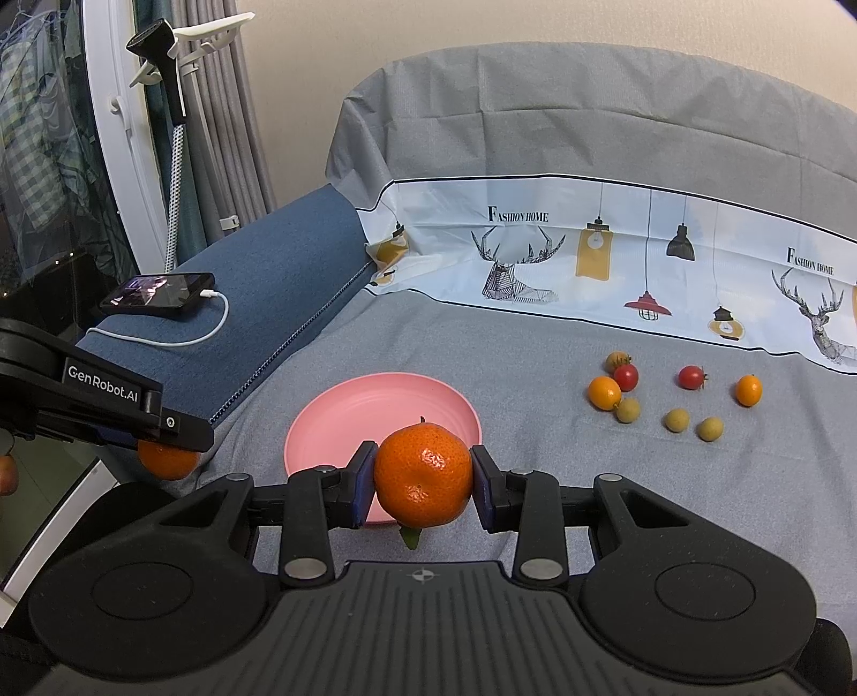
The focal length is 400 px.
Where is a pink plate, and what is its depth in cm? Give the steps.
Location: (370, 407)
Opposite edges: (288, 431), (468, 403)
Span in the image = √((468 - 288)² + (431 - 403)²) = 182 px
Real span ≈ 19.1 cm
Depth = focal length × real span / span in the image = 400 × 19.1 / 182 = 42.0 cm
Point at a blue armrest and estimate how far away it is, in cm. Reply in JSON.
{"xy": [287, 271], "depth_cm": 51.4}
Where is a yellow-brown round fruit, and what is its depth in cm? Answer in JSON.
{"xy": [709, 429], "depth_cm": 34.5}
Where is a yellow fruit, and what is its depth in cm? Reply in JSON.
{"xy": [605, 392], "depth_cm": 40.5}
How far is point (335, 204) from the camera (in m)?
0.661
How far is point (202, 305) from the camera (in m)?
0.401
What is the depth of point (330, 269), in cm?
60.5
